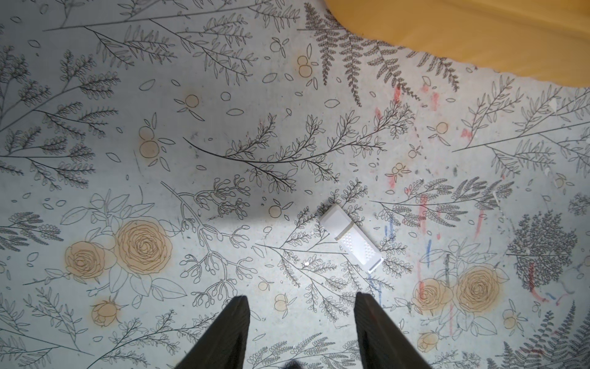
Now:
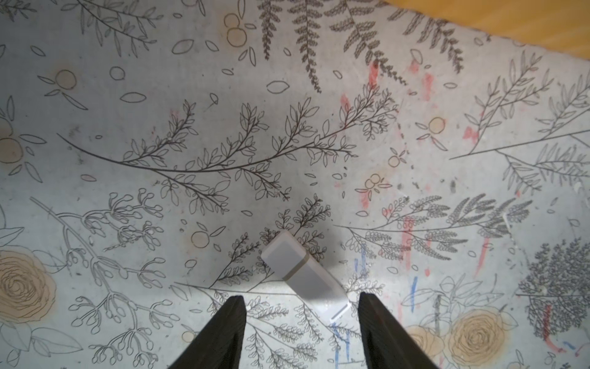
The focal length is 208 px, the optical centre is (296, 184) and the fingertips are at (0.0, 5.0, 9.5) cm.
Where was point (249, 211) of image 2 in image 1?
[310, 191]
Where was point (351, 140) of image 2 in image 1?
[382, 139]
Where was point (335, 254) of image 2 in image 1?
[370, 222]
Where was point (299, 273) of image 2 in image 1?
[346, 235]
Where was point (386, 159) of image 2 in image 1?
[406, 152]
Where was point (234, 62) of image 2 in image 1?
[303, 87]
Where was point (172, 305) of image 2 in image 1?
[252, 261]
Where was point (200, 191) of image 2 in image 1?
[276, 176]
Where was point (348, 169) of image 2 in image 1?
[380, 160]
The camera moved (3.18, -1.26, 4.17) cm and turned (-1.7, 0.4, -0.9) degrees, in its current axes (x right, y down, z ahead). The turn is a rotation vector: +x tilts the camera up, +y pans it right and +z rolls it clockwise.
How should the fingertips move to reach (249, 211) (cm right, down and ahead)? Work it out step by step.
Same point in image 1: (310, 191)
Lens distortion: small
With the camera's turn undone = (310, 191) rotated by (1.7, -0.4, 0.9) degrees = (308, 185)
Disparity in x = 308 - 249 = 59 px
Pixels from centre = 308 - 296 = 12 px
Depth = (focal length · move right - pixels from centre · move ahead) / disparity = (208 · 3.18 - 12 · 4.17) / 59 = (661.44 - 50.04) / 59 = 611.4 / 59 = 10.4 cm
Right of the camera = (x - centre x) · depth / focal length = (249 - 296) · 10.4 / 208 = -2.4 cm
Down from the camera = (y - centre y) · depth / focal length = (211 - 184) · 10.4 / 208 = 1.4 cm
From the fingertips = (right, down, depth) - fingertips = (-2.4, 1.4, 10.4) - (0.0, 5.0, 9.5) = (-2.4, -3.6, 0.9) cm
Between the fingers? no
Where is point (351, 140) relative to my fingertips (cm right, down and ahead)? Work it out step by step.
Same point in image 1: (382, 139)
Lens distortion: small
With the camera's turn undone = (382, 139) rotated by (1.7, -0.4, 0.9) degrees = (382, 134)
Disparity in x = 382 - 351 = 31 px
Pixels from centre = 382 - 296 = 86 px
Depth = (focal length · move right - pixels from centre · move ahead) / disparity = (208 · 3.18 - 86 · 4.17) / 31 = (661.44 - 358.62) / 31 = 302.82 / 31 = 9.8 cm
Right of the camera ≈ 2.6 cm
Down from the camera ≈ -1.9 cm
From the fingertips = (right, down, depth) - fingertips = (2.6, -1.9, 9.8) - (0.0, 5.0, 9.5) = (2.6, -6.9, 0.3) cm
Between the fingers? no
